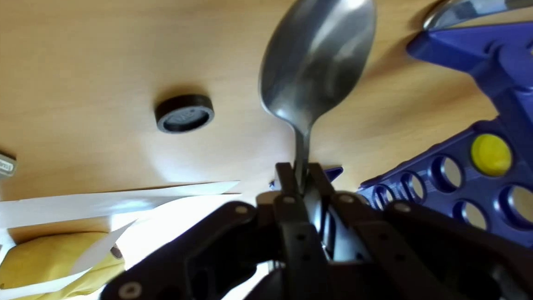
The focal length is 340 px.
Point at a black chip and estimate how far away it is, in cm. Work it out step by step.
Pixel: (184, 113)
Edges: (156, 119), (212, 107)
Size in pixels = sqrt((212 - 156)^2 + (119 - 107)^2) = 57 px
True size ≈ 3.0 cm
Depth = focal length * true size / size in pixels = 340 * 3.0 / 57 = 17.9 cm
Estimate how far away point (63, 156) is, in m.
0.201
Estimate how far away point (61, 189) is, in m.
0.248
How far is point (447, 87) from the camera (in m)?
0.267
